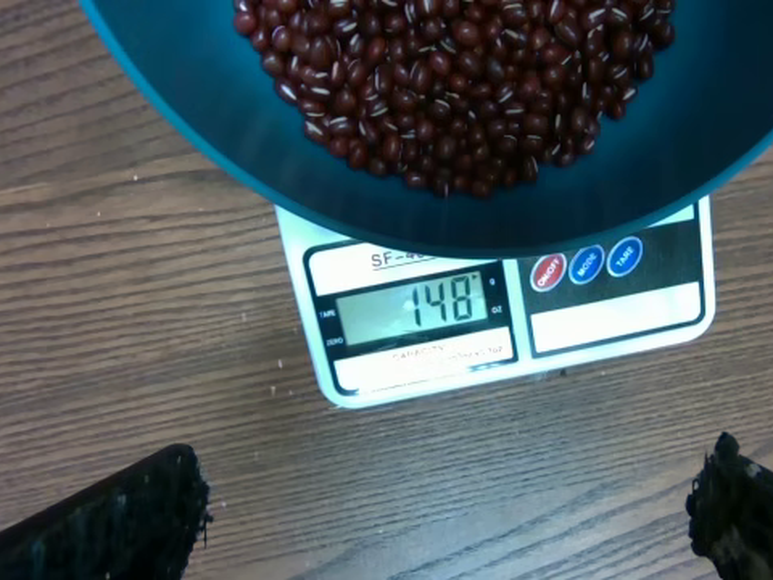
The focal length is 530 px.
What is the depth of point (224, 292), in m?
0.201
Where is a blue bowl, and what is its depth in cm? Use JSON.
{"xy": [746, 65], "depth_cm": 12.5}
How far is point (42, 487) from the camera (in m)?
0.204
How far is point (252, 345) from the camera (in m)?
0.204
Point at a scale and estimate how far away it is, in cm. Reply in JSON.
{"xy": [429, 324], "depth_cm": 19.1}
